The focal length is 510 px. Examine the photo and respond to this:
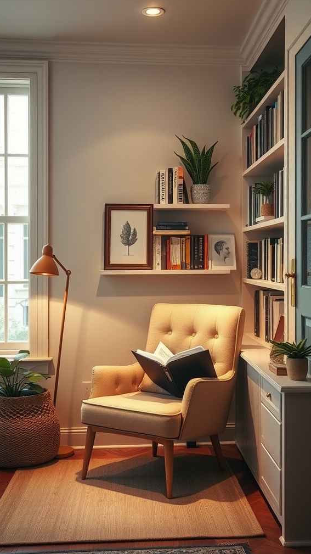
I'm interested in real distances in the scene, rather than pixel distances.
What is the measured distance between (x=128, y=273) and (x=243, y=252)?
33.6 inches

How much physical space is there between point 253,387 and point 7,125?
8.03 feet

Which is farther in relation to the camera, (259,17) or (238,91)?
(238,91)

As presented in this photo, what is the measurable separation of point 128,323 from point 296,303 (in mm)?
1416

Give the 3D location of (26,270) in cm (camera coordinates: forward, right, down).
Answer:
(362, -92, -4)

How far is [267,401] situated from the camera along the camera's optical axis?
254cm

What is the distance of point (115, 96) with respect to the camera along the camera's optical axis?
11.7 feet

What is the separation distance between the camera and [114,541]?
89.8 inches

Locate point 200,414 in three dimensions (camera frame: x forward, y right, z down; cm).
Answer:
(281, 25, 76)

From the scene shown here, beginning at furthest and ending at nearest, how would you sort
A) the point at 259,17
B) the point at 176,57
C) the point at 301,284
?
the point at 176,57 > the point at 259,17 > the point at 301,284

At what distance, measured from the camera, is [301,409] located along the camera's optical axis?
2.23 metres

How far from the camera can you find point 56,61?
351 centimetres

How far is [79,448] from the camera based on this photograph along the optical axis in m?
3.51

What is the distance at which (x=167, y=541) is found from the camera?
229 centimetres

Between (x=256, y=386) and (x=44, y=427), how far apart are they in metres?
1.34

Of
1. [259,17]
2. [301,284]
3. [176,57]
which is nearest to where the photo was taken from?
[301,284]

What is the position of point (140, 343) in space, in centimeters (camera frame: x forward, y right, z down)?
(361, -11, 47)

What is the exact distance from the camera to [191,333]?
3290 mm

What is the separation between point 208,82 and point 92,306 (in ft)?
5.88

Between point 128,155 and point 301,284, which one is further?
point 128,155

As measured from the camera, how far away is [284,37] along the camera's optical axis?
2900 mm

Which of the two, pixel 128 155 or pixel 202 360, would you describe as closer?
pixel 202 360

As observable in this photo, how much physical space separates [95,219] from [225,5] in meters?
1.56
